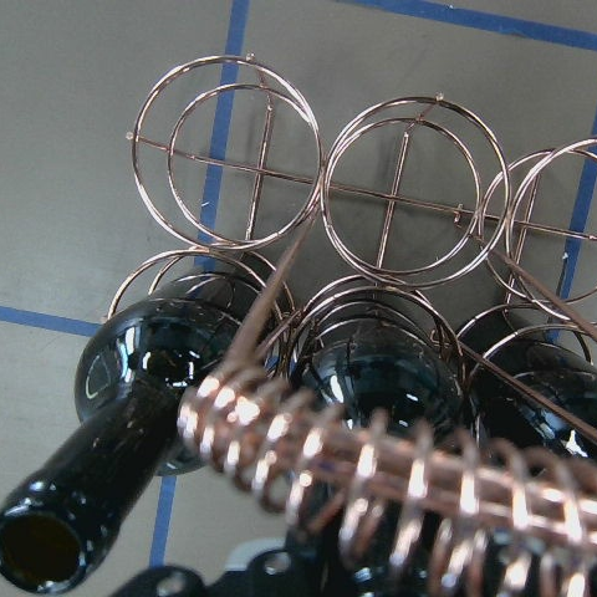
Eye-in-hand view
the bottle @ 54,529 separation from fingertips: 8.2 cm
